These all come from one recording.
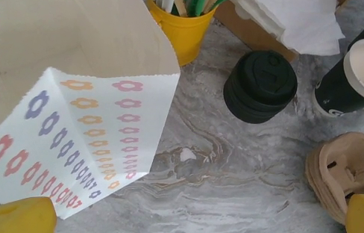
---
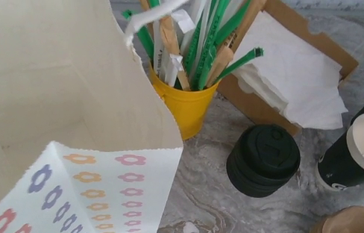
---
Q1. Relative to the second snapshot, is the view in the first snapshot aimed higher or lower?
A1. Lower

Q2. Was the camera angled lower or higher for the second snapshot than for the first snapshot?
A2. Higher

